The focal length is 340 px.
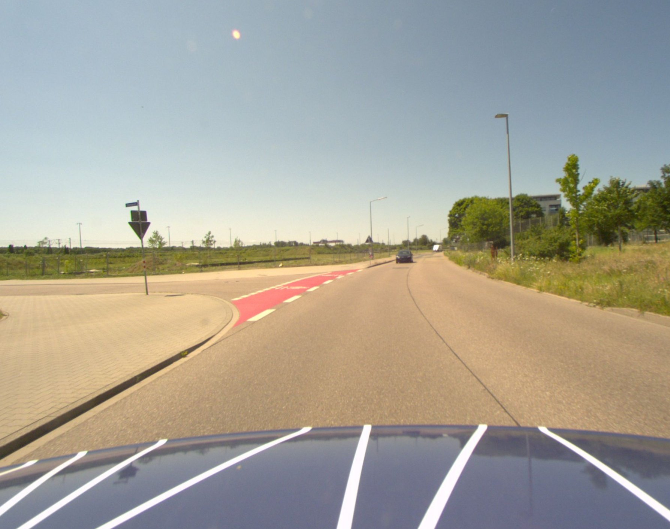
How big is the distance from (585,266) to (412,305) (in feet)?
37.0

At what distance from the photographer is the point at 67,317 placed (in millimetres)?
10396

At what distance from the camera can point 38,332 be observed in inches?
325

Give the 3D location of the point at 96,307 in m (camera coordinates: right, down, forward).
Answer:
(-7.88, 1.42, 12.37)

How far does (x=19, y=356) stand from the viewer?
628 cm

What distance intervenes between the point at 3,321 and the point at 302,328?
335 inches

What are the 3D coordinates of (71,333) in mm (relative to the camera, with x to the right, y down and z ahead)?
(-5699, 1489, 8159)

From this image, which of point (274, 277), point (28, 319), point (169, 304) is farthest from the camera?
point (274, 277)

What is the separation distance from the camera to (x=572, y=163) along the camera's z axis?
14.5 metres

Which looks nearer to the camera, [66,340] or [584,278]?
[66,340]

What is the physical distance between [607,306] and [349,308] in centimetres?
651

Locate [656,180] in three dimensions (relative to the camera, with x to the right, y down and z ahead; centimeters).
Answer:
(3635, -941, 3474)

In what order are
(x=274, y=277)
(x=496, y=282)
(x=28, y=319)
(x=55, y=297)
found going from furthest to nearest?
1. (x=274, y=277)
2. (x=55, y=297)
3. (x=496, y=282)
4. (x=28, y=319)

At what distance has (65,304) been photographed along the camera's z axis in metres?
14.0

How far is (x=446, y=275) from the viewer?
19.6 metres

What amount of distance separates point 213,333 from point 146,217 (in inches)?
373

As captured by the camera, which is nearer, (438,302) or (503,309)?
(503,309)

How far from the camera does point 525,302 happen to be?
382 inches

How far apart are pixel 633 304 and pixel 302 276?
18.4 metres

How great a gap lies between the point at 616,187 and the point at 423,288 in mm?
15727

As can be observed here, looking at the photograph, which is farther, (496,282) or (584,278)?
(496,282)

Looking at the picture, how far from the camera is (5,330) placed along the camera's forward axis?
8759mm

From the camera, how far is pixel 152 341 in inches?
279
